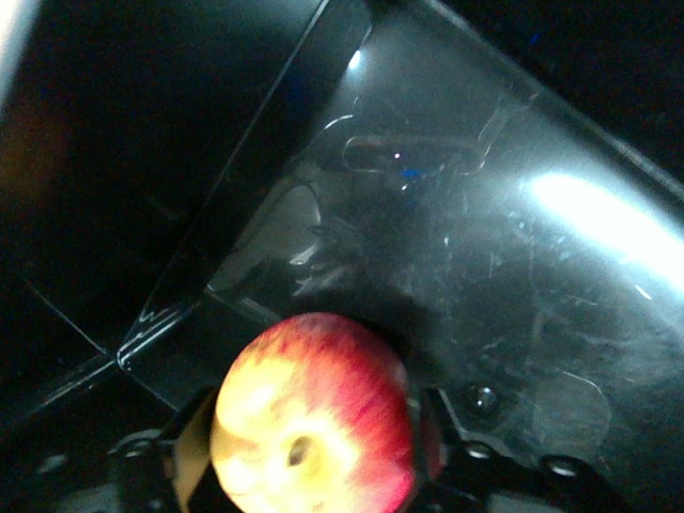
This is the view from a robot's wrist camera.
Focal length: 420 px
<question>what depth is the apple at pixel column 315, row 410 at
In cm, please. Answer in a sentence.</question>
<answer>In this image, the depth of the apple at pixel column 315, row 410 is roughly 12.6 centimetres.</answer>
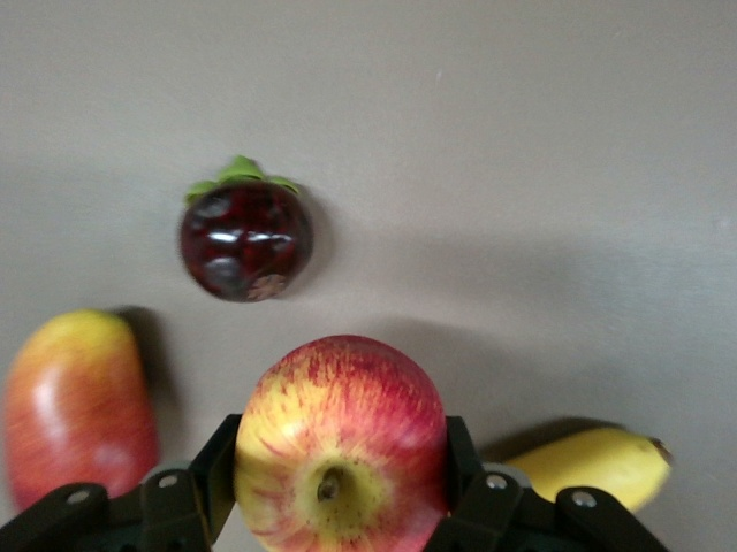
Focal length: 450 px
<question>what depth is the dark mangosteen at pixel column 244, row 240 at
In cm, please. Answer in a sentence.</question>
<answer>In this image, the depth of the dark mangosteen at pixel column 244, row 240 is roughly 19.0 centimetres.</answer>
